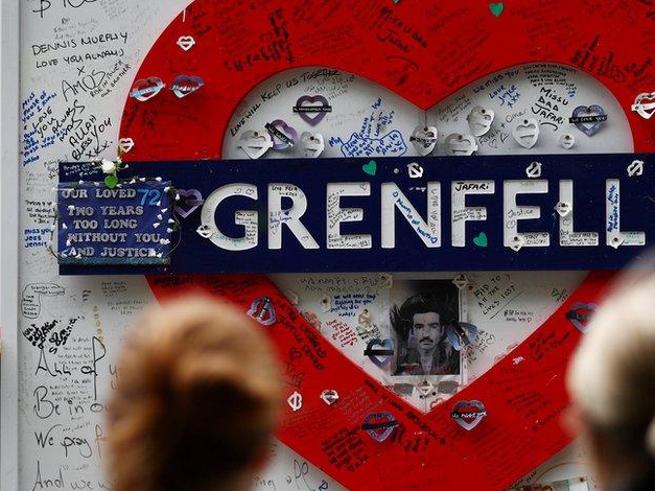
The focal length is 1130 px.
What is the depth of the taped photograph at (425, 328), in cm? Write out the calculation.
Opposite edges: (424, 280), (424, 377)
Actual size ≈ 37.6 cm
Size in the image = 377 - 280 = 97 px
Distance = focal length * actual size / size in the image = 1130 * 37.6 / 97 = 438.0 cm
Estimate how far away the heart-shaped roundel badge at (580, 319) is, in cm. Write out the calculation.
Opposite edges: (593, 303), (576, 329)
Actual size ≈ 11.8 cm
Size in the image = sqrt((593 - 576)^2 + (329 - 303)^2) = 31 px
Distance = focal length * actual size / size in the image = 1130 * 11.8 / 31 = 430.1 cm
